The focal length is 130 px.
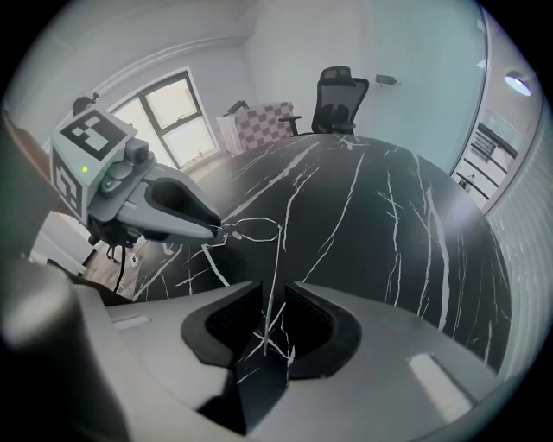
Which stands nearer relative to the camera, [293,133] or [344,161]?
[344,161]

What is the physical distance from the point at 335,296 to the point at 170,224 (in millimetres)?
156

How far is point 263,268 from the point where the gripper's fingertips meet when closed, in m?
0.05

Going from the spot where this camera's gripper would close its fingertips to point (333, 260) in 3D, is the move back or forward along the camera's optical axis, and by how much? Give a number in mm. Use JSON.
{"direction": "forward", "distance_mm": 40}

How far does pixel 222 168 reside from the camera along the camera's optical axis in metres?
0.37

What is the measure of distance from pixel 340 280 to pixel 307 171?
0.23 m

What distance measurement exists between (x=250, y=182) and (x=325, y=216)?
7.18 inches

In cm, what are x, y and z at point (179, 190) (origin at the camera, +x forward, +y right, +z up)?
(14.4, -12.5, 3.5)

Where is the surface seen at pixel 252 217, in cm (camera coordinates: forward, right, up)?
(21.6, -3.9, -0.1)

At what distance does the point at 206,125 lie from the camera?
2165mm

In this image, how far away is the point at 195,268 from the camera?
0.17m

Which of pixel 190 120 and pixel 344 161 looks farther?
pixel 190 120

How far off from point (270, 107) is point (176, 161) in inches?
93.67

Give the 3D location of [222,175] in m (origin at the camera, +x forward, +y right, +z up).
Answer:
(0.341, -0.149, 0.118)

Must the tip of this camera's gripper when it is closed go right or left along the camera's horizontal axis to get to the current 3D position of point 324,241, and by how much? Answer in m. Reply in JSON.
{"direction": "right", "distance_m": 0.072}

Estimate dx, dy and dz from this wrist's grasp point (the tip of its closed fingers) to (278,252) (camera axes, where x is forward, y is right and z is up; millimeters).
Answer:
(62, 11, 7)

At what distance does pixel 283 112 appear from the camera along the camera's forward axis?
1120mm

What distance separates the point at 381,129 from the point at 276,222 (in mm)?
1629

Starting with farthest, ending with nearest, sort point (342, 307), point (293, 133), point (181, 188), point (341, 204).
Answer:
point (293, 133) > point (341, 204) > point (181, 188) > point (342, 307)

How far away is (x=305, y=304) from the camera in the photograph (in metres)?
0.07

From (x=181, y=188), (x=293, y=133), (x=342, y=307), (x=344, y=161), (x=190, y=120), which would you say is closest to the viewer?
(x=342, y=307)

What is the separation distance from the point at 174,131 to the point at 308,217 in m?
3.17

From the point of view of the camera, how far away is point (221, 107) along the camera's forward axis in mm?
2017

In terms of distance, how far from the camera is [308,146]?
1.190 feet

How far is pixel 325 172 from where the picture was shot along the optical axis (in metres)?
0.26

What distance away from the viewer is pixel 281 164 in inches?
12.34

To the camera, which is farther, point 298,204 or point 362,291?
point 298,204
